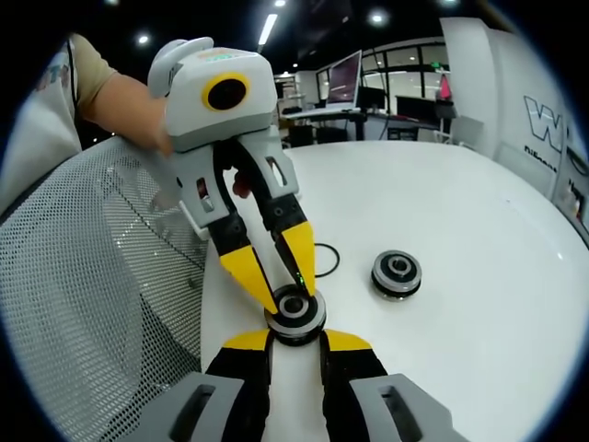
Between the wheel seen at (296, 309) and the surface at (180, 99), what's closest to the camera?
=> the surface at (180, 99)
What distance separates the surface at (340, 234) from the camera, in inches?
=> 8.1 inches
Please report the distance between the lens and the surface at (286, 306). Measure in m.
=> 0.122 metres
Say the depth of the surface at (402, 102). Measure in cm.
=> 207.4 centimetres
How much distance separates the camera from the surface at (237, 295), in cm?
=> 15.4 centimetres
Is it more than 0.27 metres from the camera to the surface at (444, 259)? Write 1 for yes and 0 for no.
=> 0
